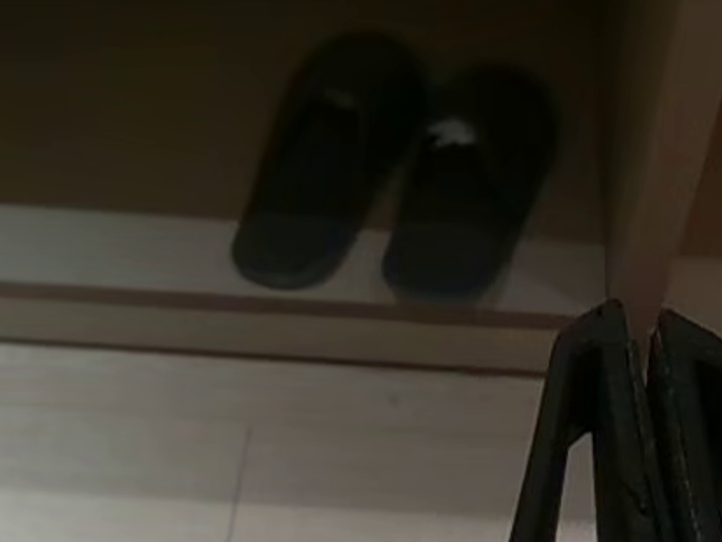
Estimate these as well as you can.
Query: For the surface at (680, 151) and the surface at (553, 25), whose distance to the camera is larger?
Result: the surface at (553, 25)
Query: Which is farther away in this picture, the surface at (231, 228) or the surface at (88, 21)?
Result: the surface at (88, 21)
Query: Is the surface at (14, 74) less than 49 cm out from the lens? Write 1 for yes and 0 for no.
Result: 0
